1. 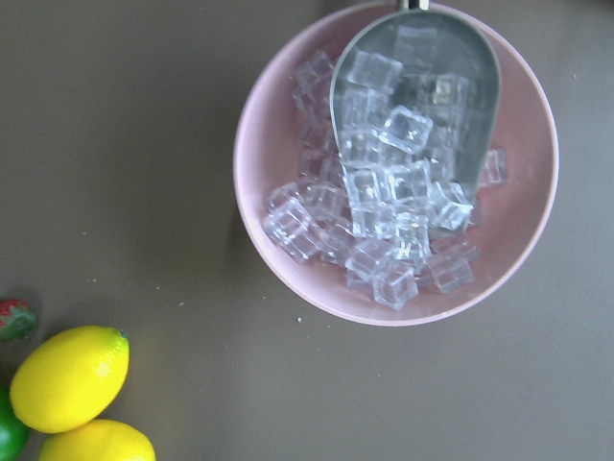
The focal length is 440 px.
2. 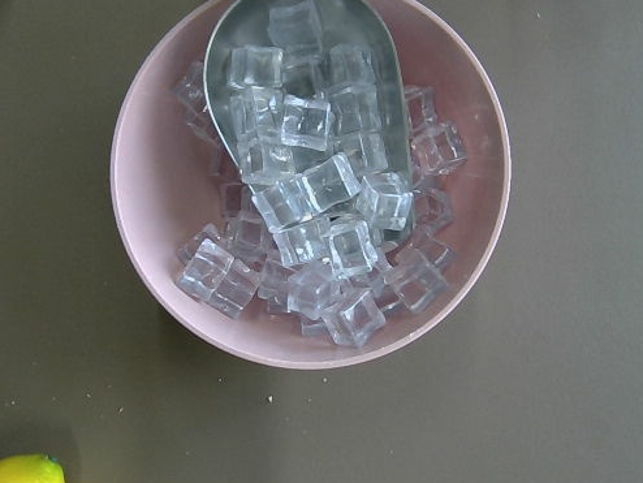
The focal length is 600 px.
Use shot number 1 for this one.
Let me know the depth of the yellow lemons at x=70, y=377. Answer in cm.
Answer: 31.0
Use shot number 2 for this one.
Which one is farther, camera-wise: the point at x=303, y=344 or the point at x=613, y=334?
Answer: point at x=613, y=334
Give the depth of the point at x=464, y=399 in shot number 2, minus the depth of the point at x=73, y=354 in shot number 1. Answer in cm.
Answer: 7.3
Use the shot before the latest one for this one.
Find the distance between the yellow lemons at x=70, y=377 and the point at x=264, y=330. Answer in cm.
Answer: 14.7
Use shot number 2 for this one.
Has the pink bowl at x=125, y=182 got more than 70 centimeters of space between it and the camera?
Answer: No.
